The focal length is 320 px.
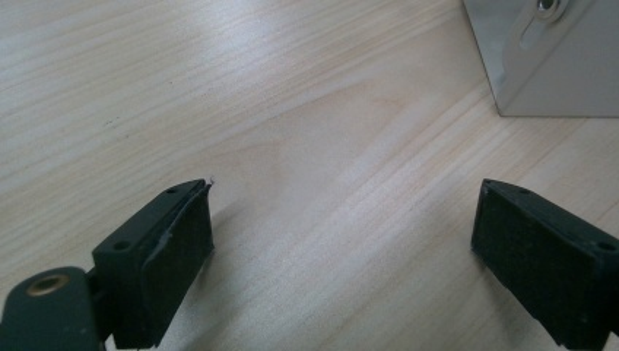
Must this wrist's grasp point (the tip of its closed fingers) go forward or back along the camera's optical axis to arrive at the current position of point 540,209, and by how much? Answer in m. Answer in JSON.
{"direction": "back", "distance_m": 0.041}

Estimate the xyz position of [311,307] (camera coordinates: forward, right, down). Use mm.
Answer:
(104, 1, 43)

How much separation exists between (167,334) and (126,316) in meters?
0.047

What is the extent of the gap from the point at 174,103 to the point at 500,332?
0.502 feet

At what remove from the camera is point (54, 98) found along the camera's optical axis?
0.142 m

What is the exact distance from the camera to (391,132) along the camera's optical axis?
0.446ft

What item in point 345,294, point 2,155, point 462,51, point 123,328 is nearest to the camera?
point 123,328

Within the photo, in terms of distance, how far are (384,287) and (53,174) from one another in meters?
0.134

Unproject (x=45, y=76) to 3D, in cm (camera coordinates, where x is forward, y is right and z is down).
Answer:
(14.8, -12.4, -4.7)

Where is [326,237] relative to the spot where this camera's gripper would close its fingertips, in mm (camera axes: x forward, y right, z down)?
(1, -4, 15)

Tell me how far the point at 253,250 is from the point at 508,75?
12.7cm

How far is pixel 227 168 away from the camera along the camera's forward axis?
0.127 meters

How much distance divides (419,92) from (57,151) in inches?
6.20

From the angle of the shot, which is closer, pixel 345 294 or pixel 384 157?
pixel 345 294

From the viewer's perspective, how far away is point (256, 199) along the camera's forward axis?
121 millimetres

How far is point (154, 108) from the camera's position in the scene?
0.460 ft

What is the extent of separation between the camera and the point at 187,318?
10.3 cm

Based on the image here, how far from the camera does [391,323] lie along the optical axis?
0.335ft

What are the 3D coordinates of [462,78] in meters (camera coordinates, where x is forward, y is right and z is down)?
(0.148, 0.072, -0.046)

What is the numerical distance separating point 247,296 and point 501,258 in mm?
77

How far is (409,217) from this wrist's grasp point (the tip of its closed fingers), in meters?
0.029

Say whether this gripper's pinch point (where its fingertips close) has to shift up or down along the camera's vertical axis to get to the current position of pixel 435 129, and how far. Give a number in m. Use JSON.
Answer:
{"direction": "up", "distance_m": 0.027}

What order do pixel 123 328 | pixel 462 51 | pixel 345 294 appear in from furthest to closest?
pixel 462 51 → pixel 345 294 → pixel 123 328

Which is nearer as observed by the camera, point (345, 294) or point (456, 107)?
point (345, 294)

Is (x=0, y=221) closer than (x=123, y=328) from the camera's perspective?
No

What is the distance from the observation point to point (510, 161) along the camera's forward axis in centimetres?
13.0

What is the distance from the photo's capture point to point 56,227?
0.116 m
